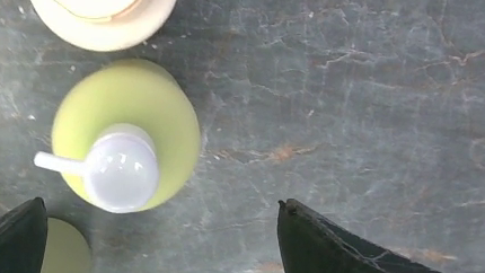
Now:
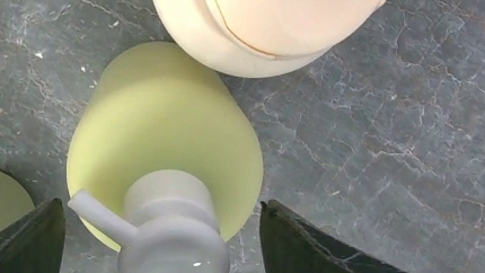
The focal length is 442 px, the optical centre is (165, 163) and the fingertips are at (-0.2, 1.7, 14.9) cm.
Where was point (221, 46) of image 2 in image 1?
[113, 32]
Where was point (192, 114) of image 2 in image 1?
[121, 90]
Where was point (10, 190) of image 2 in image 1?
[57, 228]
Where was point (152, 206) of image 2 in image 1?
[94, 147]
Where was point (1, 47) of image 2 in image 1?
[5, 125]
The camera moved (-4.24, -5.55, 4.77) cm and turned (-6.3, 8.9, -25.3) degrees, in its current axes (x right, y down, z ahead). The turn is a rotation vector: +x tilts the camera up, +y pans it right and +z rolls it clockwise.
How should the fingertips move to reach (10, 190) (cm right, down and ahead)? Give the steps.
Match in image 1: (57, 228)
Lens distortion: small
Without the rotation = (57, 228) rotated by (6.3, -8.9, 25.3) degrees = (-24, 112)
Shift in y = 112 - 190 = -78 px
Pixels from centre = 112 - 163 = -51 px
Depth = (focal length * move down - pixels from centre * move ahead) / shift = (442 * (-5.55) - (-51) * 4.77) / (-78) = (-2453.1 - (-243.27)) / (-78) = -2209.83 / (-78) = 28.3 cm
Right of the camera = (x - centre x) * depth / focal length = (10 - 165) * 28.3 / 442 = -9.9 cm
Down from the camera = (y - centre y) * depth / focal length = (190 - 163) * 28.3 / 442 = 1.7 cm
Offset = (right, down, depth) - fingertips = (-9.9, 1.7, 28.3) - (-0.2, 1.7, 14.9) = (-9.7, 0.0, 13.4) cm
If I closed now, would that point be between the fingertips? no
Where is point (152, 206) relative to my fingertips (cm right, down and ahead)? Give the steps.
Match in image 1: (94, 147)
Lens distortion: small
Without the rotation = (94, 147) rotated by (6.3, -8.9, 25.3) degrees = (47, 52)
Shift in y = 52 - 206 = -154 px
Pixels from centre = 52 - 163 = -111 px
Depth = (focal length * move down - pixels from centre * move ahead) / shift = (442 * (-5.55) - (-111) * 4.77) / (-154) = (-2453.1 - (-529.47)) / (-154) = -1923.63 / (-154) = 12.5 cm
Right of the camera = (x - centre x) * depth / focal length = (152 - 165) * 12.5 / 442 = -0.4 cm
Down from the camera = (y - centre y) * depth / focal length = (206 - 163) * 12.5 / 442 = 1.2 cm
Offset = (right, down, depth) - fingertips = (-0.4, 1.2, 12.5) - (-0.2, 1.7, 14.9) = (-0.2, -0.5, -2.4) cm
If I closed now, would that point be between the fingertips? no
